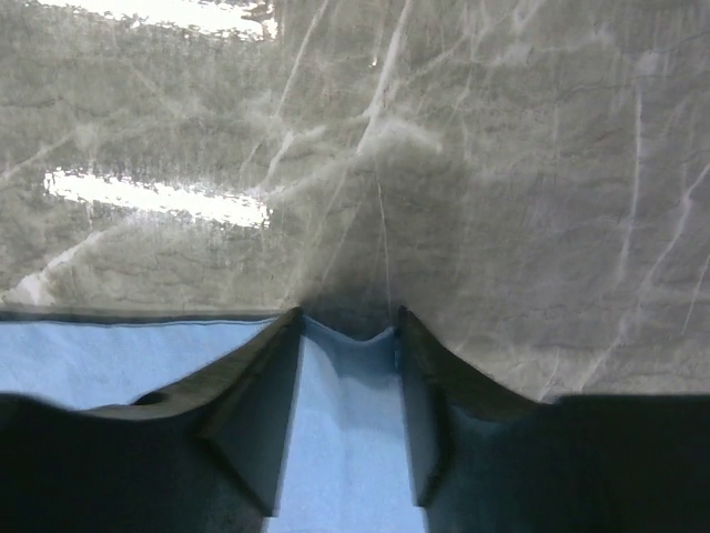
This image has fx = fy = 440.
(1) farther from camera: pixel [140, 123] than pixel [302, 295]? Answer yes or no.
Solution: No
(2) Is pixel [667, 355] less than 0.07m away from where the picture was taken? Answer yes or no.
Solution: No
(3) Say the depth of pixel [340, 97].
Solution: 0.118m
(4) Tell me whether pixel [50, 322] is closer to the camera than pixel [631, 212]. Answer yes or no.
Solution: No
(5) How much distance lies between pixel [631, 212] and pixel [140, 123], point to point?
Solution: 0.146m
